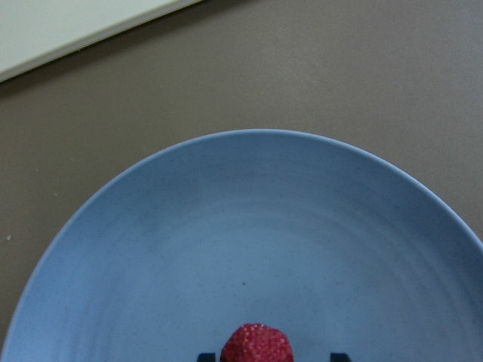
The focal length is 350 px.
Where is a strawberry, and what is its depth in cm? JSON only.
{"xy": [256, 345], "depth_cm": 14.5}
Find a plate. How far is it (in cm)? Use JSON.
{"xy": [226, 225], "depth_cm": 18.6}
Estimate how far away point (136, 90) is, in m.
0.234
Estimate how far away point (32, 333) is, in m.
0.160
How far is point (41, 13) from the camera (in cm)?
26.9
